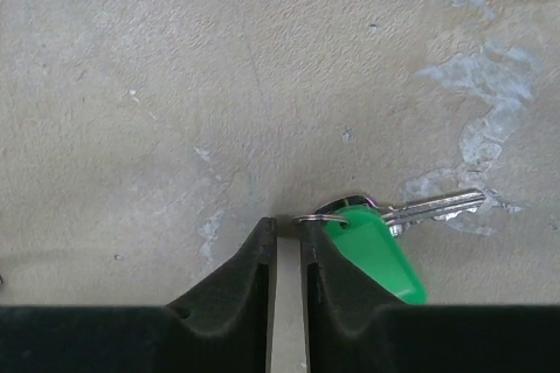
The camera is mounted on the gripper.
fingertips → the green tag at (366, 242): 2.5 cm
